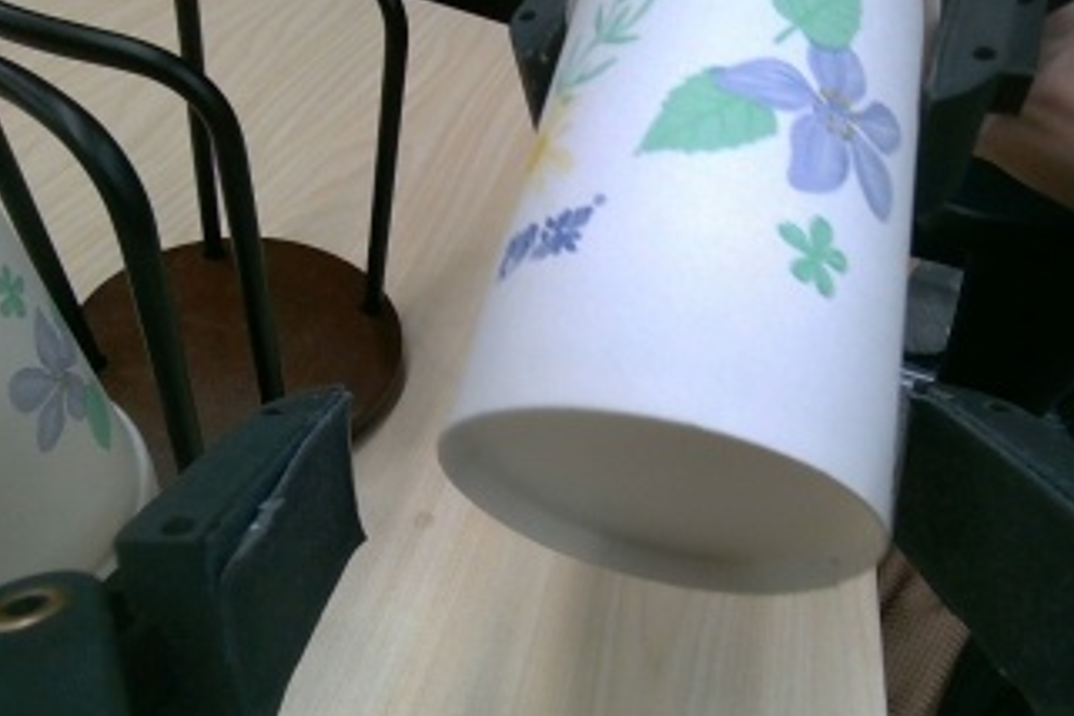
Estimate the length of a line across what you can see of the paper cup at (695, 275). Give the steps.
Actual size ≈ 4.6 cm
Endpoints: (498, 263), (906, 289)
Size in pixels = √((906 - 498)² + (289 - 263)²) = 409 px
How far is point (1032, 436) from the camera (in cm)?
7.6
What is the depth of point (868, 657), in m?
0.224
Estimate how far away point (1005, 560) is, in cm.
7.4
